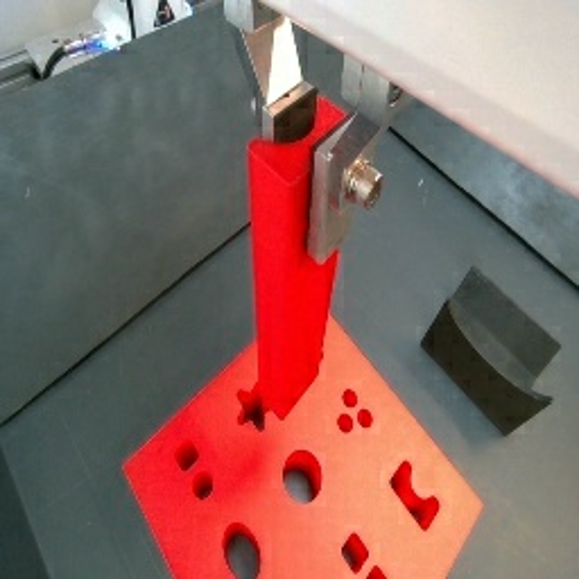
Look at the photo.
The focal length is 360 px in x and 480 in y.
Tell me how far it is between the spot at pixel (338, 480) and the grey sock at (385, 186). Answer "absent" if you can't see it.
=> absent
depth of the spot at pixel (125, 467)
=> Depth: 305 millimeters.
Point to any board, then give the depth in millimetres. Answer "absent" if you can't see it.
=> (306, 476), 345 millimeters
